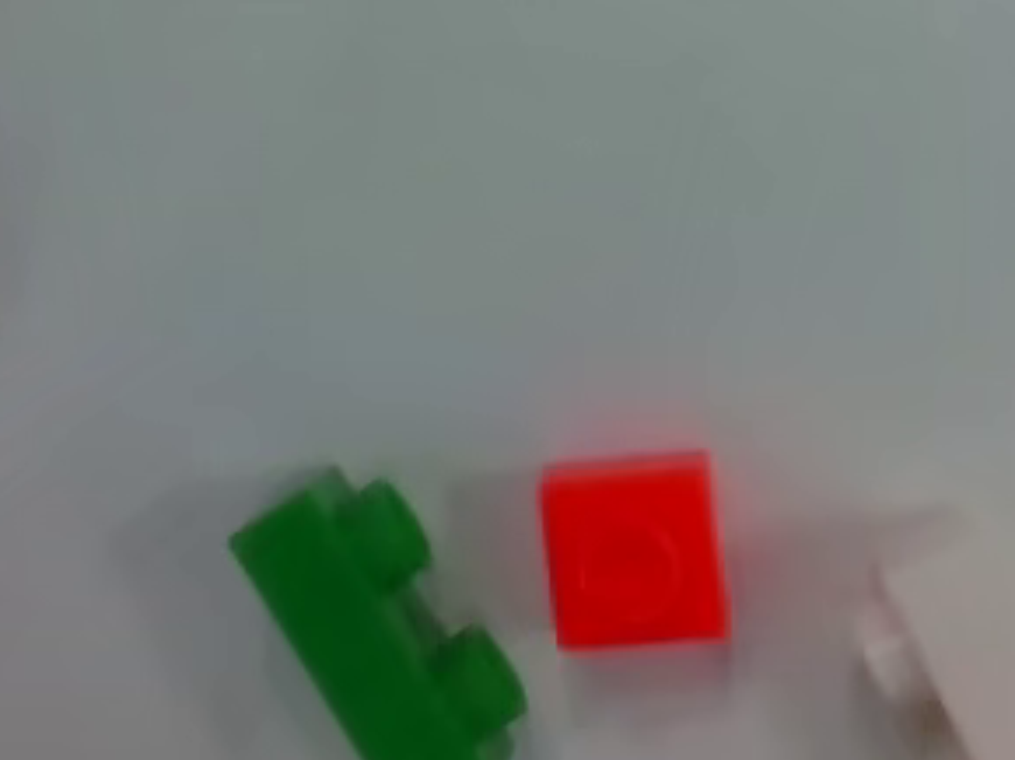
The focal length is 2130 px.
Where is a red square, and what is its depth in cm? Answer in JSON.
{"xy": [638, 579], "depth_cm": 19.3}
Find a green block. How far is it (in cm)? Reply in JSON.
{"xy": [428, 702], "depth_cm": 19.0}
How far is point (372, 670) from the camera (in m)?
0.190
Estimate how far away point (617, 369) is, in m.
0.201
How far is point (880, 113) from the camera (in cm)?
19.8
